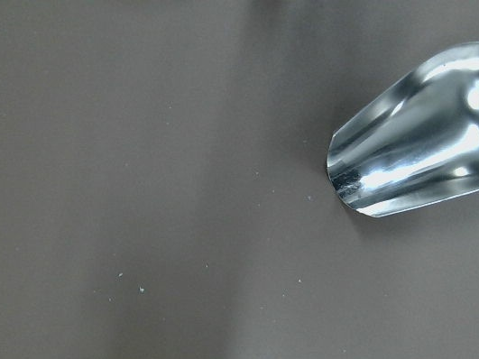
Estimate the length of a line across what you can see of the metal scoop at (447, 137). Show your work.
Actual span ≈ 9.5 cm
Edges: (425, 62), (464, 194)
Apparent span = √((464 - 425)² + (194 - 62)²) = 138 px
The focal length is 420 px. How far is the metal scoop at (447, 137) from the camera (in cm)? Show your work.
Depth = focal length · actual span / apparent span = 420 · 9.5 / 138 = 28.9 cm
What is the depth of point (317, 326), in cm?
31.5
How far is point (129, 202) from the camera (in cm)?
31.7
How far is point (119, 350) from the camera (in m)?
0.314
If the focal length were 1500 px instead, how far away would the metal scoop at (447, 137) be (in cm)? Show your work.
Depth = focal length · actual span / apparent span = 1500 · 9.5 / 138 = 103.3 cm
